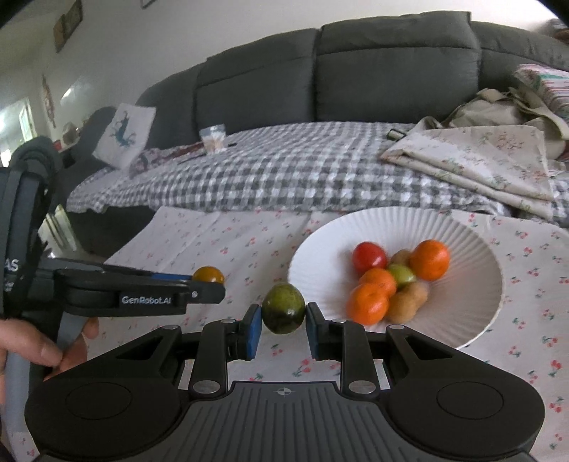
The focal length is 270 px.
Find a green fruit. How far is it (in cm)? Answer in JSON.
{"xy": [283, 307], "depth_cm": 12.7}
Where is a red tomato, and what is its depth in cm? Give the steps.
Position in the image: (368, 255)
Edge pixels: (352, 261), (385, 252)
Size in pixels = √((385 − 352)² + (261 − 252)²) = 34 px
Actual size ≈ 3.5 cm
Distance from the camera = focal length × actual size / size in pixels = 270 × 3.5 / 34 = 27.8 cm
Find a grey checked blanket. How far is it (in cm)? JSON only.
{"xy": [315, 166], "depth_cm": 44.7}
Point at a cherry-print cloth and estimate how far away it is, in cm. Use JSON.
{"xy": [251, 246], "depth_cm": 38.5}
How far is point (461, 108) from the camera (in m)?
0.528
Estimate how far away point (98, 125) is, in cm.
118.9
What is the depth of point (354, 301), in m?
0.203
